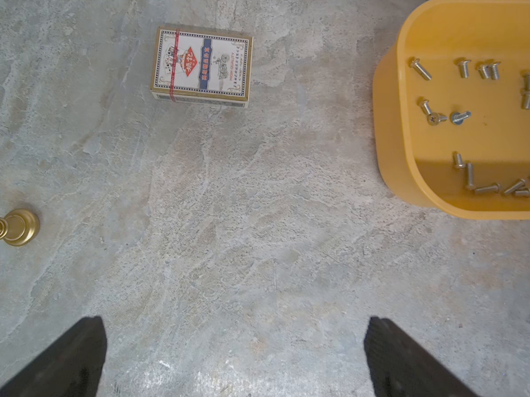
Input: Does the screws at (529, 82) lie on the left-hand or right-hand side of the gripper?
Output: right
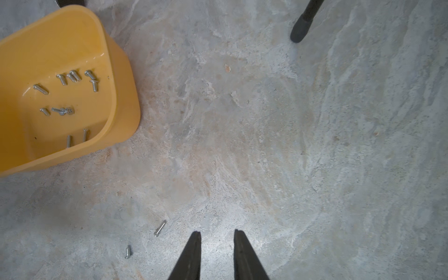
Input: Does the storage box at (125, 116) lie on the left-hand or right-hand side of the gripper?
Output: left
